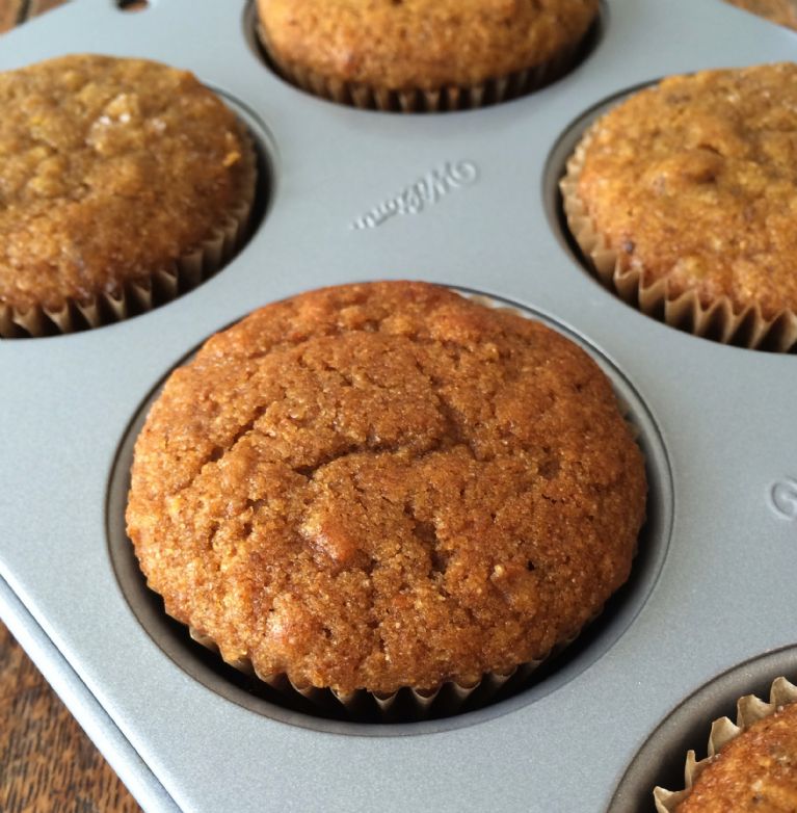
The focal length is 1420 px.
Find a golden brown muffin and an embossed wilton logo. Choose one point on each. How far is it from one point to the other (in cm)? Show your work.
Golden brown muffin: at (384, 490), depth: about 18.0 cm
Embossed wilton logo: at (422, 193), depth: about 23.2 cm
Gap in the image plane: about 4.5 cm
Depth gap = 23.2 - 18.0 = 5.2 cm
Total distance = sqrt(gap in the image plane^2 + depth gap^2) = sqrt(4.5^2 + 5.2^2) = 6.9 cm
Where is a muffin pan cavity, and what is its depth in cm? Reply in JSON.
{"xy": [405, 702], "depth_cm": 17.9}
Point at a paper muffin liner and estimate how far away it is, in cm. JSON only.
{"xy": [413, 696], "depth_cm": 17.7}
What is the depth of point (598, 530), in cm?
18.2
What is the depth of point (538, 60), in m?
0.247
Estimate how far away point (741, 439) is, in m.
0.196
